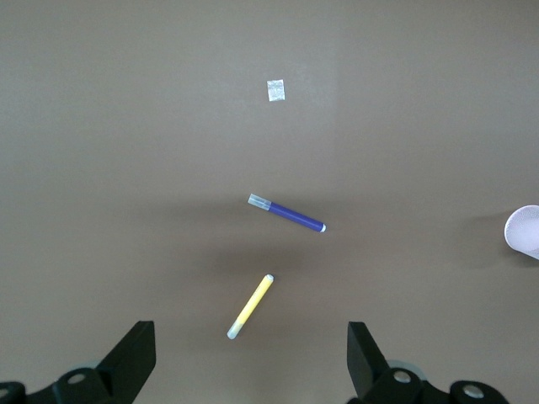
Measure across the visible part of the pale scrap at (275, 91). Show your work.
Physical size ≈ 3.1 cm
Edge pixels: (274, 80), (277, 101)
Size in the image = √((277 − 274)² + (101 − 80)²) = 21 px
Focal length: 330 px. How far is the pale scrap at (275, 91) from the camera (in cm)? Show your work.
Depth = focal length × physical size / size in the image = 330 × 3.1 / 21 = 48.7 cm
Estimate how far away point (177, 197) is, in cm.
52.1
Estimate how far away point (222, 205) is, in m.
0.53
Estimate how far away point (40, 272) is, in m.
0.54
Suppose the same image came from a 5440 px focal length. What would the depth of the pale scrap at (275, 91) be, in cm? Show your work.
Depth = focal length × physical size / size in the image = 5440 × 3.1 / 21 = 803.0 cm
